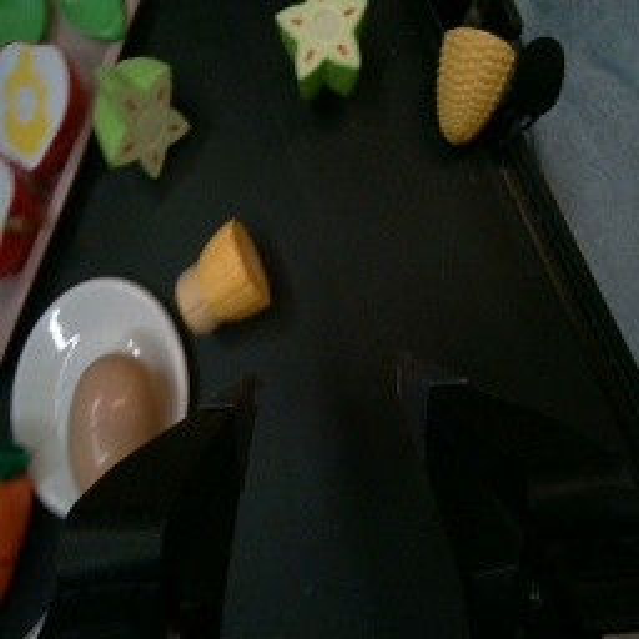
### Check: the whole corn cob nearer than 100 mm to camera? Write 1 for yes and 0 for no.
0

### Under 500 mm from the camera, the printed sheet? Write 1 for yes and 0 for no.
I don't see a printed sheet.

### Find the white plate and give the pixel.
x=56, y=375

